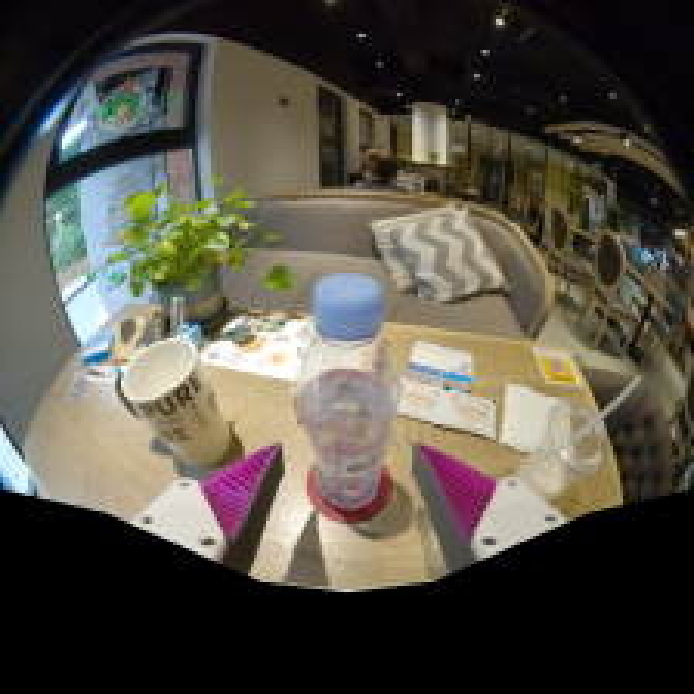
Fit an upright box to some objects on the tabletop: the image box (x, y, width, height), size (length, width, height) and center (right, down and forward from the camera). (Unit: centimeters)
blue and white box: [406, 341, 68, 52], [9.4, 5.6, 2.5], [13.8, 3.2, 37.7] cm

